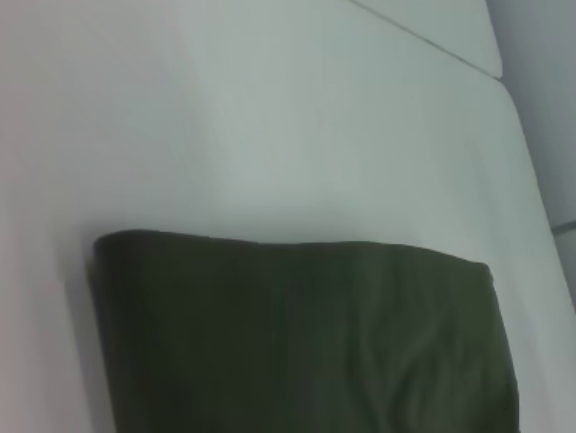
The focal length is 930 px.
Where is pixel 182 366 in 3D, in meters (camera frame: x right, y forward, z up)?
(-0.035, 0.321, -0.050)

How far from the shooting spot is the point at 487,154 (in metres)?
0.722

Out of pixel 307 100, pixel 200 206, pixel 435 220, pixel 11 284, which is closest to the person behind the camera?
pixel 11 284

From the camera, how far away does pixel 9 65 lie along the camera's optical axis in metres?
0.335

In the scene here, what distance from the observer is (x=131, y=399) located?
32.0cm

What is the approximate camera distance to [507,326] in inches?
25.54

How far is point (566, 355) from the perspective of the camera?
0.734m

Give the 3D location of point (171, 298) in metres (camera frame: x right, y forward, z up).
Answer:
(-0.040, 0.325, -0.028)

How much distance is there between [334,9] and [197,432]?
0.324 metres

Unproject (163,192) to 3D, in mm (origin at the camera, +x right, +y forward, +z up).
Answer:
(-50, 384, 10)

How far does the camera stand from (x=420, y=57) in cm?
66.3

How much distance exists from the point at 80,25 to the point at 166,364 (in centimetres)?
14.1

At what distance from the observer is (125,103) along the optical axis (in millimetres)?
380

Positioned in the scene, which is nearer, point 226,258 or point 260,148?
point 226,258

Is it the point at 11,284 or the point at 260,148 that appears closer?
the point at 11,284

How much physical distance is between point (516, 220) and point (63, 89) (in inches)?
18.37

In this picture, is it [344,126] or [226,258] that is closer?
[226,258]

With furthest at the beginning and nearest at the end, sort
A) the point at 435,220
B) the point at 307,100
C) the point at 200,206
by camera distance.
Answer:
the point at 435,220 → the point at 307,100 → the point at 200,206

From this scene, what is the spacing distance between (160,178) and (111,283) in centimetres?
7.2

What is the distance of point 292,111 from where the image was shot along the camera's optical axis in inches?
19.26

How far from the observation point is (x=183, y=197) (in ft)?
1.293

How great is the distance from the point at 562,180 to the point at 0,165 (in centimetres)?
58.4

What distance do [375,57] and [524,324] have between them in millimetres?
231
